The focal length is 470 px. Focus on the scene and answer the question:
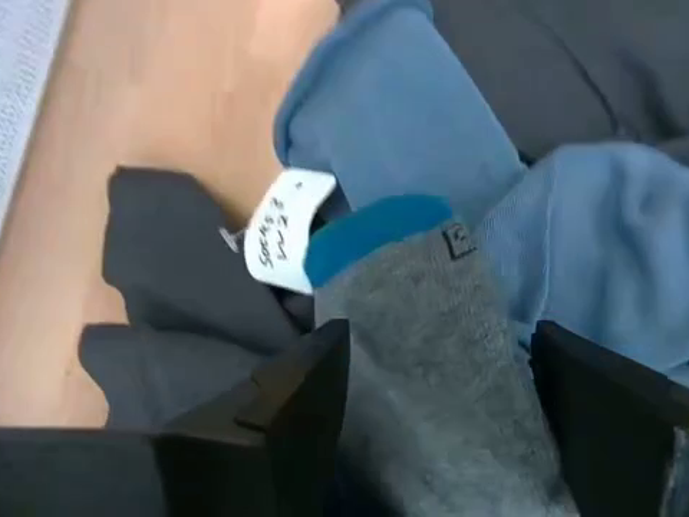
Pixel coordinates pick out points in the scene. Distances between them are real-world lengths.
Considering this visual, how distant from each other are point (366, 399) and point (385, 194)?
0.08 m

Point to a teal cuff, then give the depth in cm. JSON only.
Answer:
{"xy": [378, 234], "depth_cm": 12.3}

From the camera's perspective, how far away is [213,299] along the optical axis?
205mm

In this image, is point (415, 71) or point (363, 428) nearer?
point (363, 428)

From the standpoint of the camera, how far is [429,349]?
4.17 inches

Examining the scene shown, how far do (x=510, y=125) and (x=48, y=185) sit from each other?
240 millimetres

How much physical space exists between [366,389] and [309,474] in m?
0.03

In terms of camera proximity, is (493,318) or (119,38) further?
(119,38)

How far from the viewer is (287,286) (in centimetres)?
18.9

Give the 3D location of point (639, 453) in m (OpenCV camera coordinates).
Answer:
(0.040, 0.027, 0.059)

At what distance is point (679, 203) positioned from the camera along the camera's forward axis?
0.15 m

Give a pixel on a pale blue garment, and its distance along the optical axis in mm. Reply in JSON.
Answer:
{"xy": [639, 244], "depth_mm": 144}

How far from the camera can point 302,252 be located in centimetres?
17.4

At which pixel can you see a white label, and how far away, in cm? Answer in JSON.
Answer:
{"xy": [280, 230], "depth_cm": 18.0}

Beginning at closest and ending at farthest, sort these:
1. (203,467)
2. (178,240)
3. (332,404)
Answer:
1. (203,467)
2. (332,404)
3. (178,240)

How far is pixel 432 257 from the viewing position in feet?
0.37

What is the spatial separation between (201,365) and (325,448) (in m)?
0.12

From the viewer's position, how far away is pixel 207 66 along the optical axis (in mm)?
240

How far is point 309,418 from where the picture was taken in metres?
0.07

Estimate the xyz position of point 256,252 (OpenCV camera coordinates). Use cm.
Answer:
(-3.4, -0.2, 18.6)
